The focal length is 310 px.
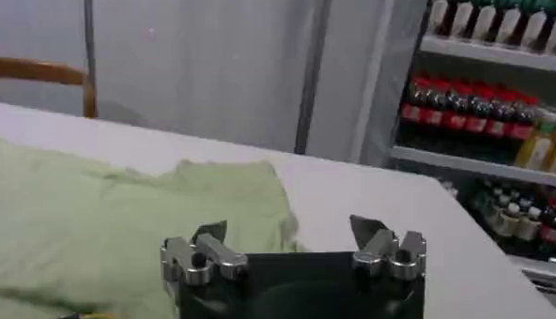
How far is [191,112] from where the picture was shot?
5.790 ft

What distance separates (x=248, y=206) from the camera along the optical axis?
17.33 inches

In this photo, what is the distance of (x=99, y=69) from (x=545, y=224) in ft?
7.176

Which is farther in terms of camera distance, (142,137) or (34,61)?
(34,61)

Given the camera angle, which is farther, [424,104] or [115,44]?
[115,44]

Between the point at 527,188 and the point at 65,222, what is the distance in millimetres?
1495

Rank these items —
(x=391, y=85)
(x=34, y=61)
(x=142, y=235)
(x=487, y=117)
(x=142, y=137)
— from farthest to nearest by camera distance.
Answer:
(x=34, y=61), (x=391, y=85), (x=487, y=117), (x=142, y=137), (x=142, y=235)

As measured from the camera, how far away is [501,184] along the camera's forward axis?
1.236 meters

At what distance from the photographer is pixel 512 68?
121.4cm

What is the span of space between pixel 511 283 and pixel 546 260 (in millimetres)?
1036

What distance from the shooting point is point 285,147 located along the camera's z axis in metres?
1.772

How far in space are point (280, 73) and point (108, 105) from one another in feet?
3.343

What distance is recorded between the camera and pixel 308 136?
5.649ft

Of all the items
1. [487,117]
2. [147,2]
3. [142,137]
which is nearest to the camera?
[142,137]

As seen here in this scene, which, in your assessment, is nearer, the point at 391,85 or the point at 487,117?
the point at 487,117

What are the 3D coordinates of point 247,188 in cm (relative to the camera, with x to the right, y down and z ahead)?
(-4.8, 4.5, 49.0)

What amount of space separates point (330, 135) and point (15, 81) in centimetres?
184.1

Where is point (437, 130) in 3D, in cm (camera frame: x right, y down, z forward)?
(54.6, -9.8, 105.3)

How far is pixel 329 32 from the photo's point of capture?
5.023ft

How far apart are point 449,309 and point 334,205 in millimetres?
209

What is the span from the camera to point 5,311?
0.819 feet

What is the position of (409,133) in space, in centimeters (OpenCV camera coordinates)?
(45.4, -8.9, 106.1)

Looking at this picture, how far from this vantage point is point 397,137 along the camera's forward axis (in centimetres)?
106.5
